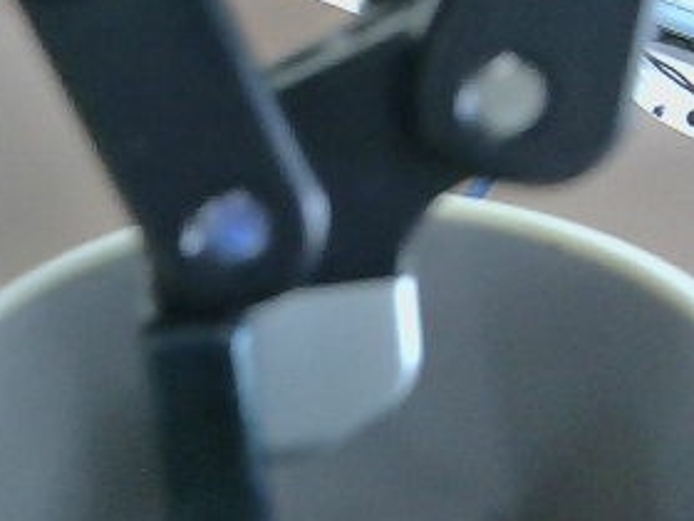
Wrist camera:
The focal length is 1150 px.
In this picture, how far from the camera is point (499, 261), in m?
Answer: 0.135 meters
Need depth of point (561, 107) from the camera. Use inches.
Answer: 3.6 inches
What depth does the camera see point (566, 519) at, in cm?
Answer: 14.9 centimeters
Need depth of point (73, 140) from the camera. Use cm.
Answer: 59.8 centimeters
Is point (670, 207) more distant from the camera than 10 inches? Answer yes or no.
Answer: yes
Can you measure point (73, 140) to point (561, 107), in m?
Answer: 0.535 meters
